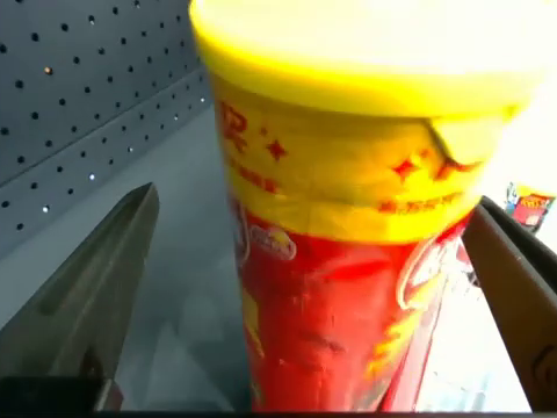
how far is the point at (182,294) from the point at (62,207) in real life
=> 15.4 centimetres
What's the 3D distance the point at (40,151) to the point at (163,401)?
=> 22.3 centimetres
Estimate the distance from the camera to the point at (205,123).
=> 46.2 centimetres
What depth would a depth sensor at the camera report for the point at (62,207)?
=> 33.3 centimetres
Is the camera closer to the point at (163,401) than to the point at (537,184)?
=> yes
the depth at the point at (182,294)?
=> 26.5 centimetres
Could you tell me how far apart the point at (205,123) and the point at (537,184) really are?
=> 47.2 centimetres
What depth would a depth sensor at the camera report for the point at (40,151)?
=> 30.6 centimetres
